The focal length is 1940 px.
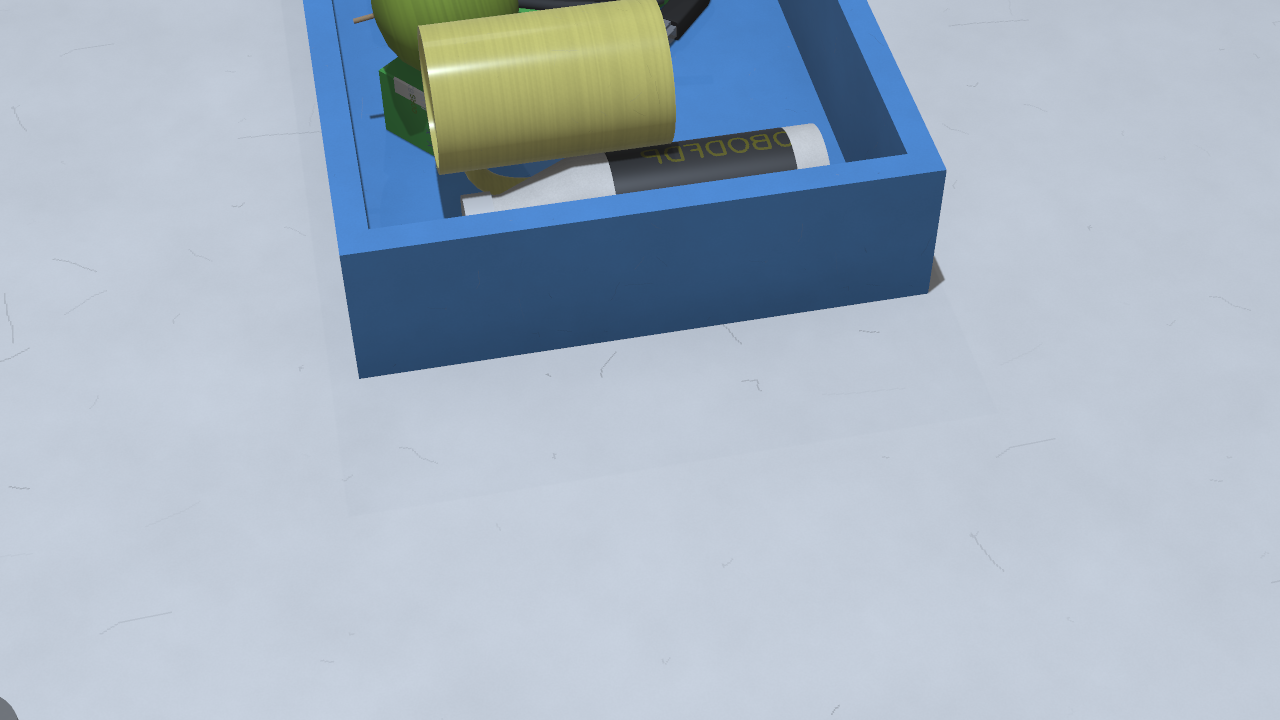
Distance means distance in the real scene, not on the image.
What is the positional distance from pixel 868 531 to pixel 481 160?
0.766 feet

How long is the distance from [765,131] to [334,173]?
197 mm

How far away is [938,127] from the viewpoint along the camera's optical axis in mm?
964

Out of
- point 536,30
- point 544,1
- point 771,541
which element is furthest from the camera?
point 544,1

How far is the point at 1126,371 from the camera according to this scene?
851 millimetres

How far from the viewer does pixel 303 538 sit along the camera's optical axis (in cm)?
78.9

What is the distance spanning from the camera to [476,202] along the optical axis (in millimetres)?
862

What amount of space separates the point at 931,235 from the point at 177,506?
0.34m

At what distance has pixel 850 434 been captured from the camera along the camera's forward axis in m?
0.83

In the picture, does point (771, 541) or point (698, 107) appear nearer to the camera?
point (771, 541)

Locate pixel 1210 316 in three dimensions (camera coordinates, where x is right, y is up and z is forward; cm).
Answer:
(25.7, 2.0, 87.4)

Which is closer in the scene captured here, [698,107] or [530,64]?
[530,64]

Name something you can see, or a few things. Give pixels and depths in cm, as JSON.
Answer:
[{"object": "mug", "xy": [546, 87], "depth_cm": 83.2}]

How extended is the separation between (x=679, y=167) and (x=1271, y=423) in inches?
10.99

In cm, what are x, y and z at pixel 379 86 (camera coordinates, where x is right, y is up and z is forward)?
(-13.2, 13.9, 98.2)

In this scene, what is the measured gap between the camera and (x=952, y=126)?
37.97 inches

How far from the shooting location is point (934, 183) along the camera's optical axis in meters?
0.83

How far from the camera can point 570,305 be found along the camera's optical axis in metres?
0.84
